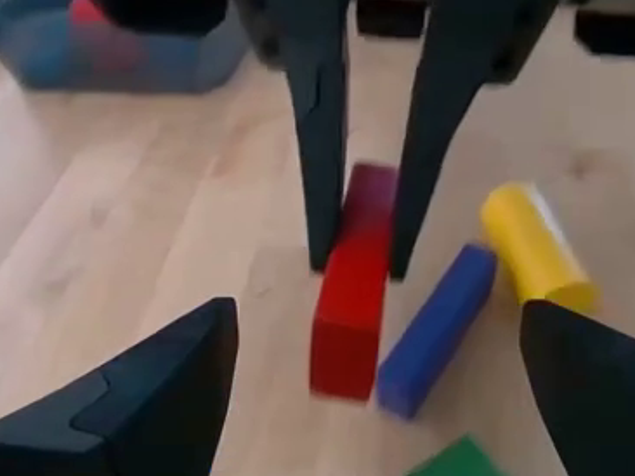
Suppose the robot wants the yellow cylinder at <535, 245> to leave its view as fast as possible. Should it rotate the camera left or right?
left
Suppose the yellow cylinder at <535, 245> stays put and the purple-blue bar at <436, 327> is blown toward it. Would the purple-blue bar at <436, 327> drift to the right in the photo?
yes
